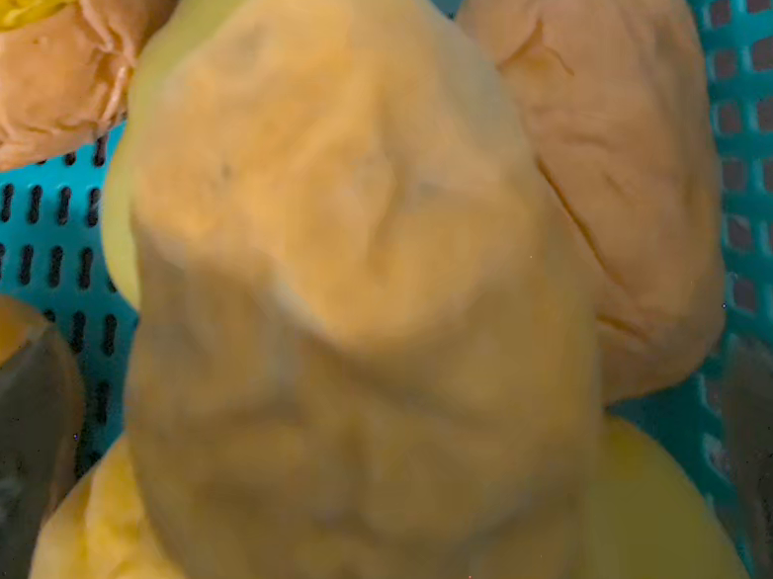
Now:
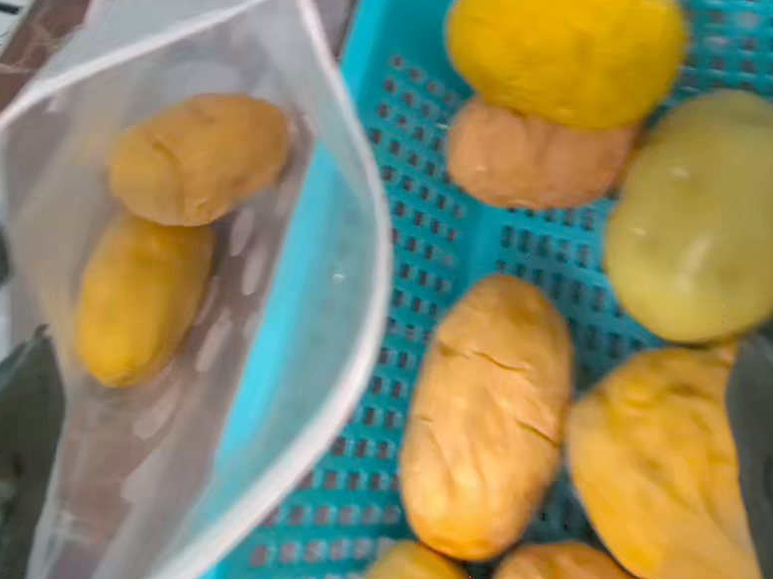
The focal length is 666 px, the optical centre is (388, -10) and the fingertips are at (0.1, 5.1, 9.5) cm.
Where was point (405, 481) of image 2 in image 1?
out of view
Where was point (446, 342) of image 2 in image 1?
out of view
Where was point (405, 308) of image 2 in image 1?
out of view
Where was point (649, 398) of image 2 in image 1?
[140, 518]
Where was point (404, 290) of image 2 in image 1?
out of view
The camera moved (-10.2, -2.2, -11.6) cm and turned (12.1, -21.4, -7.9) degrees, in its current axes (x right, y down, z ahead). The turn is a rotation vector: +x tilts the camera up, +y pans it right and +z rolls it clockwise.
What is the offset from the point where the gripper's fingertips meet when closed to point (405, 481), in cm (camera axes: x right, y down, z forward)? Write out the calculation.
Same point in image 1: out of view, so can't triangulate
Depth by eye ≈ 24.3 cm
Right of the camera ≈ 0.6 cm
Down from the camera ≈ 16.7 cm
Offset = (right, down, depth) − fingertips = (0.6, 16.7, 24.3) − (0.1, 5.1, 9.5) = (0.5, 11.6, 14.8) cm
Would the fingertips close on that exact spot? no
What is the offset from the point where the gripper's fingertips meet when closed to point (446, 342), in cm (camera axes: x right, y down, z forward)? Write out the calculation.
Same point in image 1: out of view, so can't triangulate
Depth by eye ≈ 26.0 cm
Right of the camera ≈ 2.2 cm
Down from the camera ≈ 12.8 cm
Offset = (right, down, depth) − fingertips = (2.2, 12.8, 26.0) − (0.1, 5.1, 9.5) = (2.1, 7.7, 16.5) cm
Would the fingertips close on that exact spot? no
